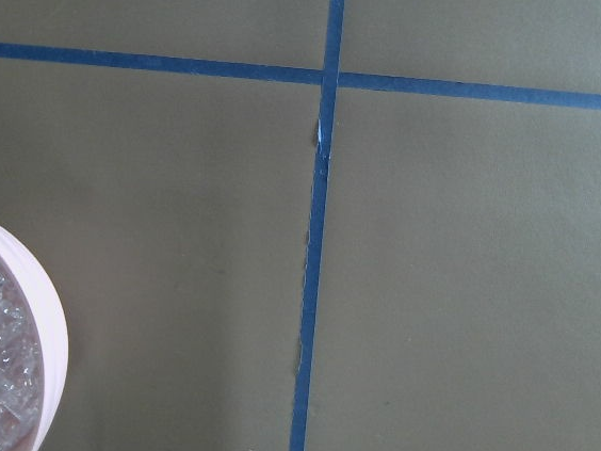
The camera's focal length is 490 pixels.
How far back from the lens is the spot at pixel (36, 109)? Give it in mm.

Close to 333 millimeters.

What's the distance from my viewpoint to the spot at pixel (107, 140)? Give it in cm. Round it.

The depth is 33 centimeters.

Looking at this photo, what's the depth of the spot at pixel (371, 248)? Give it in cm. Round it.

I'd say 34 centimeters.

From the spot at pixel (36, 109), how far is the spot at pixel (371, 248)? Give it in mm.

Roughly 248 millimeters in a straight line.

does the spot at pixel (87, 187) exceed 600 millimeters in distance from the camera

No.

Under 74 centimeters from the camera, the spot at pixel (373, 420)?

Yes.

